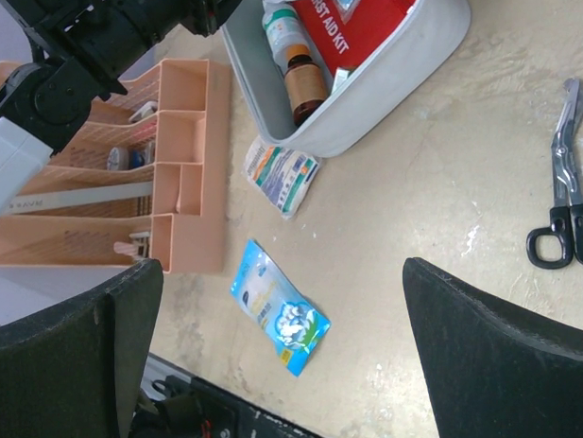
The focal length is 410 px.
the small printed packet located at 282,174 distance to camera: 52.9 centimeters
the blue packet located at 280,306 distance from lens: 51.1 centimeters
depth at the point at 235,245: 61.1 centimeters
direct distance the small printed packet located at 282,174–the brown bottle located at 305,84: 11.8 centimeters
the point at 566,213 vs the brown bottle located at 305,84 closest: the point at 566,213
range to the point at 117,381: 10.8 centimeters
